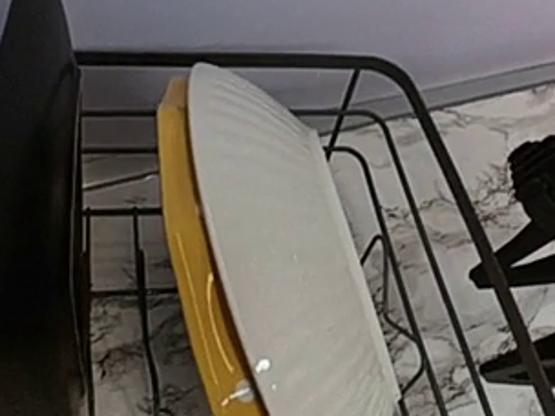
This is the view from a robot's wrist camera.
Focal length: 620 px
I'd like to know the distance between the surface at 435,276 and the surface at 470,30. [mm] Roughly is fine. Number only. 230
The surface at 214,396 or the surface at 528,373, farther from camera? surface at 528,373
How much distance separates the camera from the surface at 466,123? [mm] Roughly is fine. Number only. 505
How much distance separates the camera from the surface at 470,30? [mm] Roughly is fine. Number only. 501
